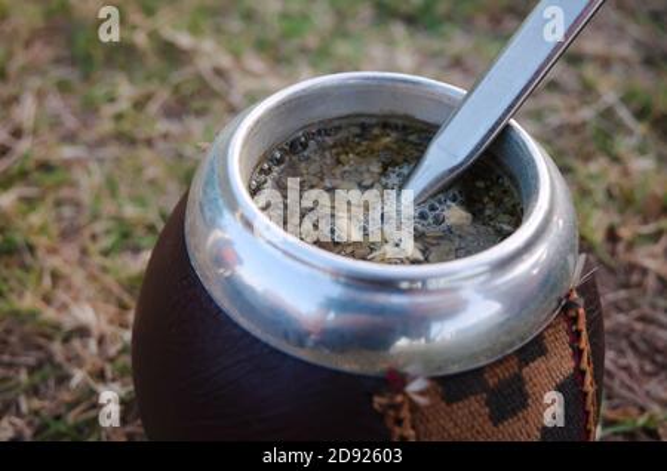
measured depth of pixel column 449, row 239 = 30.5 cm.
the silver metal rim at column 378, row 292 distance from the brown leather wrapping at column 319, row 399 = 2.5 cm.
pixel column 403, row 190 ↔ pixel column 193, row 360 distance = 5.9 cm.
the brown leather wrapping camera distance = 27.8 cm.
